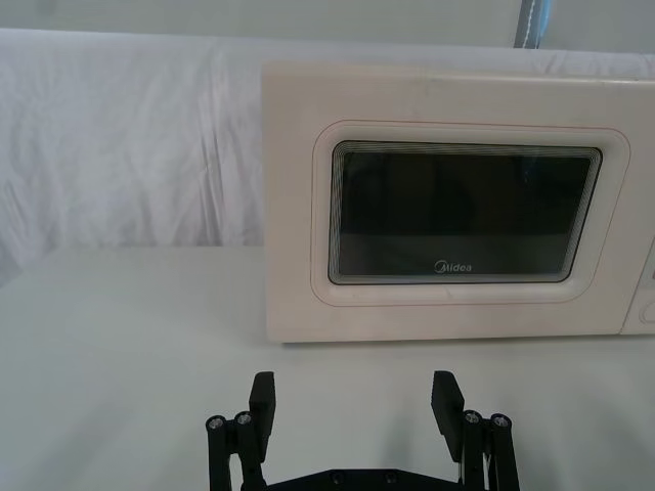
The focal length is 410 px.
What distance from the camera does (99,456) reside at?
0.930 feet

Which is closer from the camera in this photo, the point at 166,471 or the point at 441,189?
the point at 166,471

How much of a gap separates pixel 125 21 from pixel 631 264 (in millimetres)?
901

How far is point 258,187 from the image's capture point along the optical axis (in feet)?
2.192

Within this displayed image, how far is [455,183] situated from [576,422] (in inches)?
8.24

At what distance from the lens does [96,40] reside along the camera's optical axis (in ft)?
1.891

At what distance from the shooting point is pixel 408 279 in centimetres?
36.6

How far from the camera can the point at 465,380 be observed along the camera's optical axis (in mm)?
354

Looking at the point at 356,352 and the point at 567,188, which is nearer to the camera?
the point at 567,188

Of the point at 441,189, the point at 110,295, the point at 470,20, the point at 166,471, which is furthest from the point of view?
the point at 470,20

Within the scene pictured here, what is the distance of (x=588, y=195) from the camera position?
346mm

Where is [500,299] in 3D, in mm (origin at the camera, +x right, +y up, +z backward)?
(159, -49, -376)

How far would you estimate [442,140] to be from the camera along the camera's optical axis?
0.314m

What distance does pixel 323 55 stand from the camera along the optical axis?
2.004 ft

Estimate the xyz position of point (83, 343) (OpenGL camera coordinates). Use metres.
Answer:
(-0.246, -0.097, -0.401)

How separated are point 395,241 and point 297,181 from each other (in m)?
0.101

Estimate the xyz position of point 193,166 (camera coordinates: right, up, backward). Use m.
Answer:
(-0.217, 0.128, -0.645)

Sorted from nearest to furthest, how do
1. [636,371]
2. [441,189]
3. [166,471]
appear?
[166,471], [441,189], [636,371]

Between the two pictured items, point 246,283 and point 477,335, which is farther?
point 246,283

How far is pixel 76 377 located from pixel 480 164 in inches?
15.51

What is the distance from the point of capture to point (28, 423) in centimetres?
30.9

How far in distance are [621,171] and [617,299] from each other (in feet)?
0.425

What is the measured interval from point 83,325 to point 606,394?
0.507m
